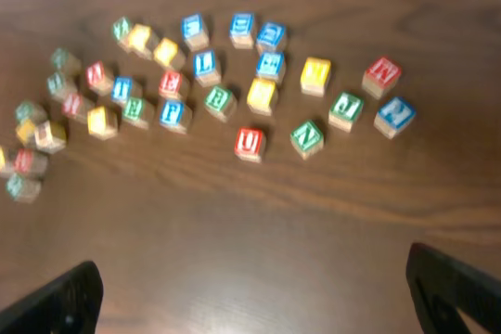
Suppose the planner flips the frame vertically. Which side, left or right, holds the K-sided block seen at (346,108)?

Right

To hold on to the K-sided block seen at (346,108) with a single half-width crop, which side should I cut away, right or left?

Left

